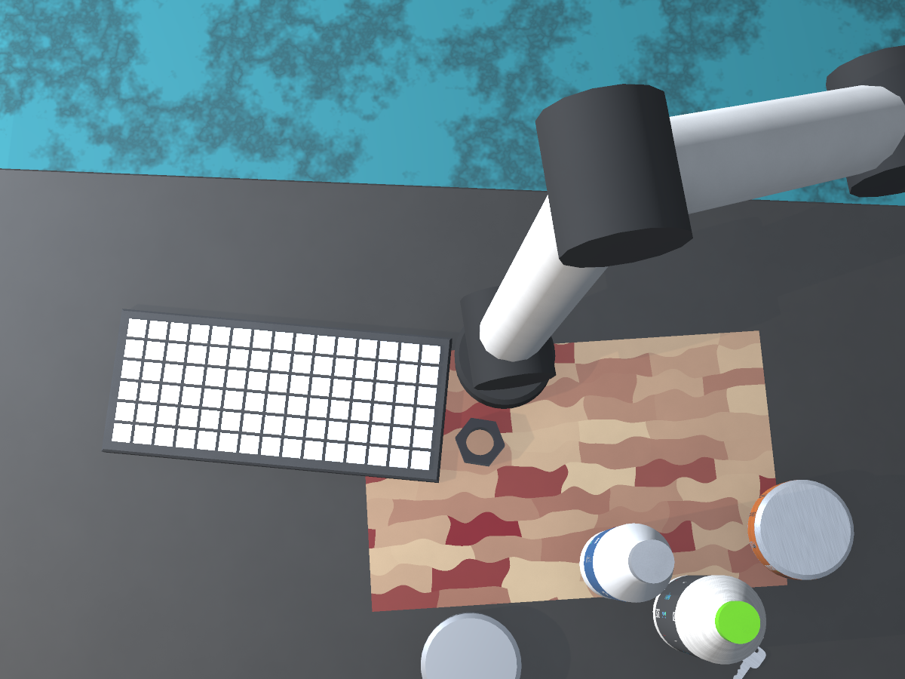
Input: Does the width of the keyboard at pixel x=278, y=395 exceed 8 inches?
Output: No
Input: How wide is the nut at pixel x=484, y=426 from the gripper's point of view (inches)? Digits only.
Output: 1.5
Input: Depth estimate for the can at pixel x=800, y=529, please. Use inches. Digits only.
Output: 41.4
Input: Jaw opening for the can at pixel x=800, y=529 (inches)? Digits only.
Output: 3.5
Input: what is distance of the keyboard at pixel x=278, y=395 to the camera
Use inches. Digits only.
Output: 43.2
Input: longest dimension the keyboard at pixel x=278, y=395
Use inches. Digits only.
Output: 11.8
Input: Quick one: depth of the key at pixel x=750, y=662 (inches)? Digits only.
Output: 41.8
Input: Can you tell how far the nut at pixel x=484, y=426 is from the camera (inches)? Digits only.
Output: 42.7
